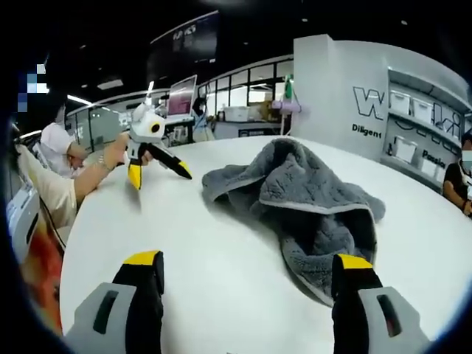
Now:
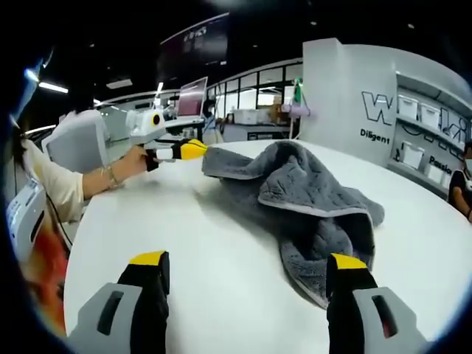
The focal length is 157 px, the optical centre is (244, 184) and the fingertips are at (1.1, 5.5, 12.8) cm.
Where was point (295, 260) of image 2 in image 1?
[297, 255]
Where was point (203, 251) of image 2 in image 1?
[199, 248]
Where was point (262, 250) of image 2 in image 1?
[262, 247]
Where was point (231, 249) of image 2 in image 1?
[228, 246]
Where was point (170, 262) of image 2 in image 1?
[164, 262]
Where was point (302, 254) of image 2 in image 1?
[304, 250]
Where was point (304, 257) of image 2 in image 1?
[306, 252]
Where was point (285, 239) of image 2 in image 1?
[286, 235]
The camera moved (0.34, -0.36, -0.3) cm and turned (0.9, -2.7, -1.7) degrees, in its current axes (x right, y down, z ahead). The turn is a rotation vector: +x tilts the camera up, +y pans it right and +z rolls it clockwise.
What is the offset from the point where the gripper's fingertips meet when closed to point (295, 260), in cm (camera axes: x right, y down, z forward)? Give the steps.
Match in image 1: (297, 255)
Lens distortion: too large to triangulate
Estimated depth ≈ 15.7 cm
Right of the camera ≈ 5.9 cm
Down from the camera ≈ 8.8 cm
Offset = (right, down, depth) - fingertips = (5.9, 8.8, 15.7) - (1.1, 5.5, 12.8) = (4.8, 3.3, 2.9) cm
Between the fingers? no
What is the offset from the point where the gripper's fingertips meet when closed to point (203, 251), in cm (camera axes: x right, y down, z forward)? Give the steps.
Match in image 1: (199, 248)
Lens distortion: small
With the camera's turn undone = (199, 248) rotated by (-0.9, 2.7, 1.7) degrees = (205, 249)
Parallax in x = 205 - 203 = 2 px, too small to triangulate
Estimated depth ≈ 17.9 cm
Right of the camera ≈ -5.1 cm
Down from the camera ≈ 8.4 cm
Offset = (right, down, depth) - fingertips = (-5.1, 8.4, 17.9) - (1.1, 5.5, 12.8) = (-6.2, 2.9, 5.1) cm
Between the fingers? no
